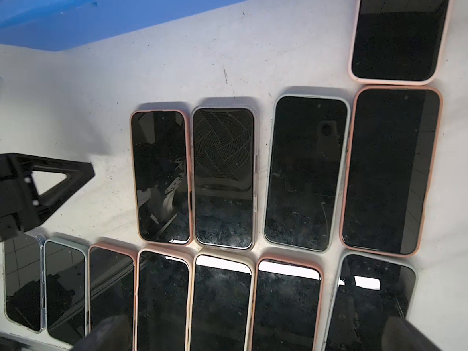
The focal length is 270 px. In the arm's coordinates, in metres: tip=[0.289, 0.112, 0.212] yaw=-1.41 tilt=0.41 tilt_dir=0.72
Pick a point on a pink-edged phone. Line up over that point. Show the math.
Pink-edged phone: at (113, 271)
Going straight down, the gripper lands at: (300, 211)
Offset right in the image ≈ -0.238 m
Offset up in the image ≈ -0.089 m
Image right, in the arm's axes = (cos(yaw), sin(yaw)) = (cos(-1.41), sin(-1.41)) = (0.160, -0.987)
Image up, in the arm's axes = (-sin(yaw), cos(yaw)) = (0.987, 0.160)
Move = offset right × image right + offset up × image up = -0.238 × (0.160, -0.987) + (-0.089) × (0.987, 0.160) = (-0.126, 0.221) m
New position = tip + move = (0.289, 0.112) + (-0.126, 0.221) = (0.163, 0.333) m
Length of the move = √((-0.126)² + 0.221²) = 0.254 m
Lined up already (within 0.02 m)? 0.254 ≥ 0.02, so no
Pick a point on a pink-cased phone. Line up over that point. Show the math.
Pink-cased phone: at (416, 88)
Going straight down, the gripper lands at: (300, 211)
Offset right in the image ≈ 0.099 m
Offset up in the image ≈ 0.112 m
Image right, in the arm's axes = (cos(yaw), sin(yaw)) = (cos(-1.41), sin(-1.41)) = (0.160, -0.987)
Image up, in the arm's axes = (-sin(yaw), cos(yaw)) = (0.987, 0.160)
Move = offset right × image right + offset up × image up = 0.099 × (0.160, -0.987) + 0.112 × (0.987, 0.160) = (0.126, -0.080) m
New position = tip + move = (0.289, 0.112) + (0.126, -0.080) = (0.415, 0.032) m
Length of the move = √(0.126² + (-0.080)²) = 0.149 m
Lined up already (within 0.02 m)? 0.149 ≥ 0.02, so no
